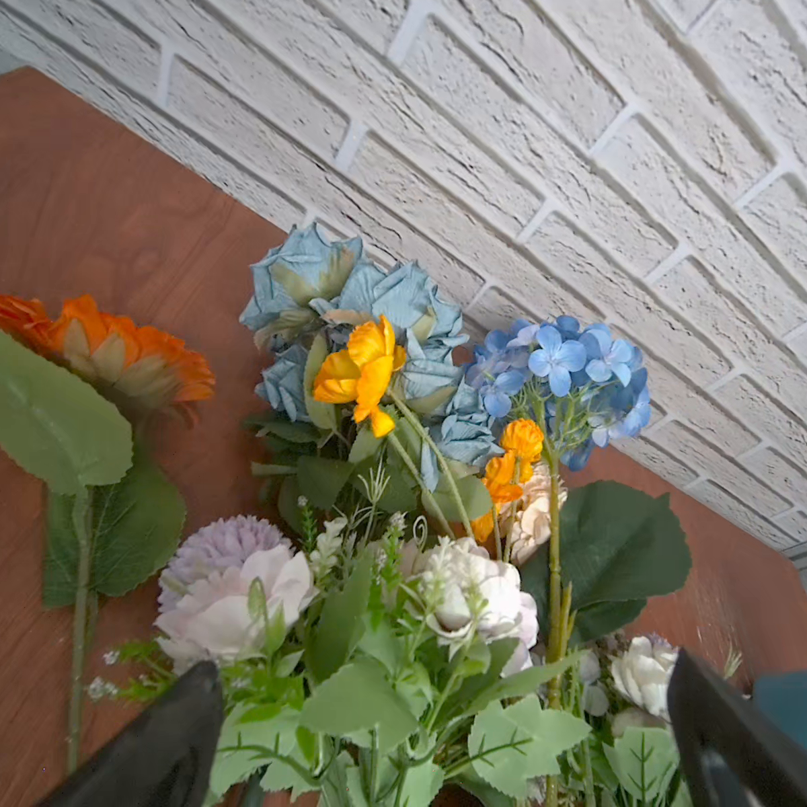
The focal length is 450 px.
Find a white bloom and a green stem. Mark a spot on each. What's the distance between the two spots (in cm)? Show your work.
White bloom: pixel (210, 626), depth ≈ 16.5 cm
Green stem: pixel (85, 497), depth ≈ 21.1 cm
Offset across the image ≈ 9.1 cm
Depth offset = 21.1 − 16.5 = 4.6 cm
Distance = √(offset across the image² + depth offset²) = √(9.1² + 4.6²) = 10.2 cm
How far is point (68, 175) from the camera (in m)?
0.326
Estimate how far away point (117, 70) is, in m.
0.371
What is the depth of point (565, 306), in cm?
49.9
